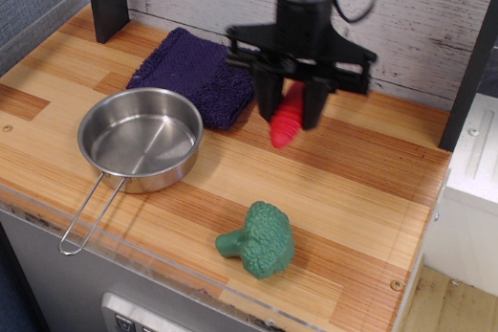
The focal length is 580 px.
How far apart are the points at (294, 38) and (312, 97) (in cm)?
4.5
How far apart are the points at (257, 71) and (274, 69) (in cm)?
1.3
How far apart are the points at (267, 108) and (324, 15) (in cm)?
8.0
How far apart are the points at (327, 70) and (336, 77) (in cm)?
0.8
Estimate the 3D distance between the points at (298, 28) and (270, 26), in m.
0.04
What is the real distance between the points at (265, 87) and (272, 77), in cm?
0.9
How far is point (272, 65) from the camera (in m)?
0.40
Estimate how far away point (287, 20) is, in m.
0.37
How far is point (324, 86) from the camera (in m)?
0.39
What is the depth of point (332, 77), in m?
0.38
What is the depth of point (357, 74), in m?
0.39
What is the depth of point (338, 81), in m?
0.39
